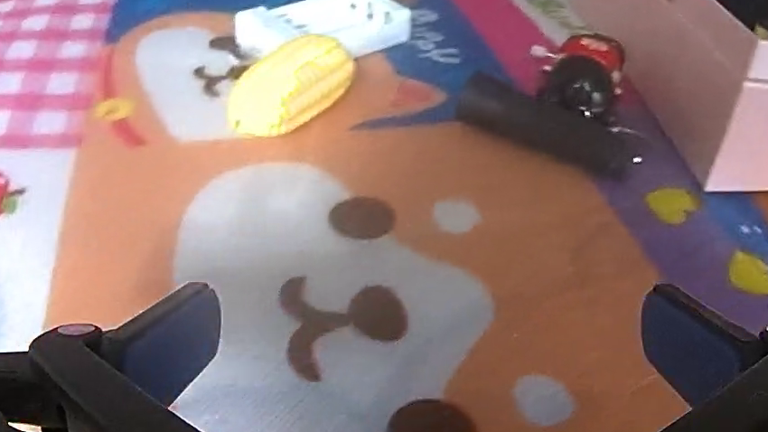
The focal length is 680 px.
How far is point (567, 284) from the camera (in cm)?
20.7
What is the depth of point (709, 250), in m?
0.22
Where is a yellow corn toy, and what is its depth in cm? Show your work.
Position in the image: (307, 73)
Edges: (266, 55), (309, 120)
Size in the image = √((309 − 266)² + (120 − 55)²) = 78 px
True size ≈ 3.0 cm
Depth = focal length × true size / size in the image = 680 × 3.0 / 78 = 26.2 cm
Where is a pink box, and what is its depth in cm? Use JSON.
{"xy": [759, 114], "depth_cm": 23.2}
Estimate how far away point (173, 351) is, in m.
0.11
